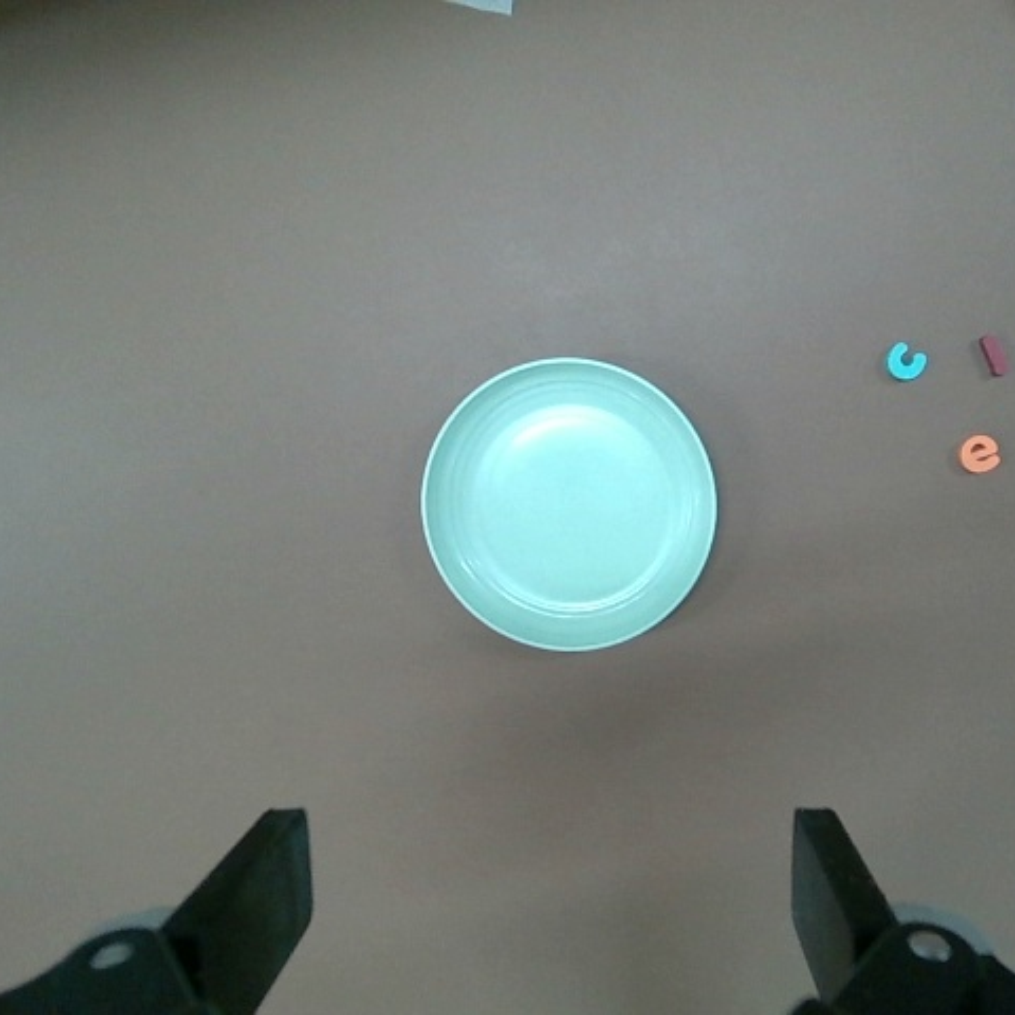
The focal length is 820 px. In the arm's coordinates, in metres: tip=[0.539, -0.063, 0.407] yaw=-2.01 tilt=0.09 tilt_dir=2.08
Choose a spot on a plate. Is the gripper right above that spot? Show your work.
Plate: pixel (567, 495)
Going straight down, the gripper lands at: (623, 510)
Gap right in the picture ≈ -0.038 m
Gap up in the picture ≈ 0.010 m
Picture right, in the arm's axes = (cos(yaw), sin(yaw)) = (cos(-2.01), sin(-2.01)) = (-0.425, -0.905)
Picture up, in the arm's axes = (-sin(yaw), cos(yaw)) = (0.905, -0.425)
Move = gap right × picture right + gap up × picture up = -0.038 × (-0.425, -0.905) + 0.010 × (0.905, -0.425) = (0.025, 0.030) m
Goal = tip + move = (0.539, -0.063) + (0.025, 0.030) = (0.564, -0.033) m
Length of the move = √(0.025² + 0.030²) = 0.039 m
Lined up (within 0.02 m)? 0.039 ≥ 0.02, so no
